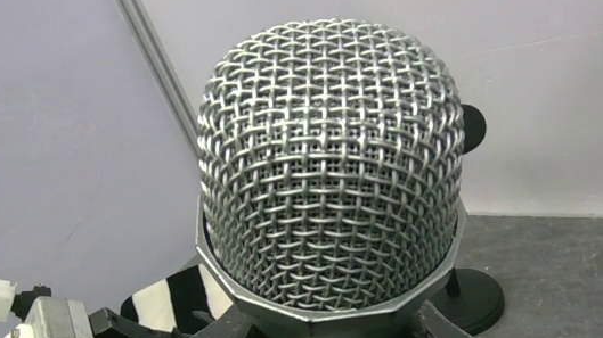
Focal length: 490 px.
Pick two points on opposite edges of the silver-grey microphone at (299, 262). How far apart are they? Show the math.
Actual span ≈ 4.6 cm
Endpoints: (204, 261), (451, 264)
Span in the image = √((451 - 204)² + (264 - 261)²) = 247 px
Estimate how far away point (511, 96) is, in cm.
66.2
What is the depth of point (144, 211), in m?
0.94
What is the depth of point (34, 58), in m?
0.77
